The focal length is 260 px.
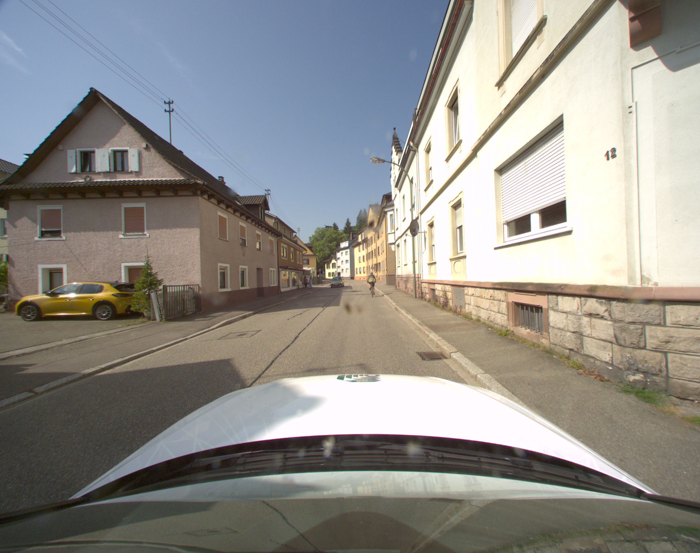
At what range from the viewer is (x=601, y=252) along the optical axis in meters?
3.42

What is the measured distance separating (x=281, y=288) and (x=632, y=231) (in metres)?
24.6

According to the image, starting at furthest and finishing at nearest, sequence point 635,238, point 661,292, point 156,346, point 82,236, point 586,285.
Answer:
point 82,236 → point 156,346 → point 586,285 → point 635,238 → point 661,292

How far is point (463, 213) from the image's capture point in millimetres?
8103

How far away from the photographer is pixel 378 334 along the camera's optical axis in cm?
672

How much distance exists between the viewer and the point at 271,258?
22.2m

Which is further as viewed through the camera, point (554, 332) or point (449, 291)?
point (449, 291)

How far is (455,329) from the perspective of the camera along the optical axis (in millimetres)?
6400

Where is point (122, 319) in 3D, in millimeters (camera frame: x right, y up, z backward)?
(-9007, -1683, -10163)

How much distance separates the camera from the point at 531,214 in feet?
16.5

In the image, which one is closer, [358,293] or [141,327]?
[141,327]

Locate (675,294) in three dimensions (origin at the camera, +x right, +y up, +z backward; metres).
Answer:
(3.40, -0.21, -2.77)

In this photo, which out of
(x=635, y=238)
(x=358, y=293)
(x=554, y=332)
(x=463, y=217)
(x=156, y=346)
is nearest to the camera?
(x=635, y=238)

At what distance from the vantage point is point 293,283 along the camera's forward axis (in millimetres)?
34298

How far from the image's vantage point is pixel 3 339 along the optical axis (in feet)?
22.7

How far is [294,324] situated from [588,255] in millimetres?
7382

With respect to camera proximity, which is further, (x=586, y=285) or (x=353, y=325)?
(x=353, y=325)

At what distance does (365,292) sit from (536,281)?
18.3 metres

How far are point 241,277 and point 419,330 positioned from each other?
13378 millimetres

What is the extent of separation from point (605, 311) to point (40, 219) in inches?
766

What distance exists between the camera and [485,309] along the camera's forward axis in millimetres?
6630

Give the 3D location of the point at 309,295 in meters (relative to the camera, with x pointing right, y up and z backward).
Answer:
(-3.96, -1.79, -22.86)

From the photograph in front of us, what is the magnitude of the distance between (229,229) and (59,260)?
7.16 m
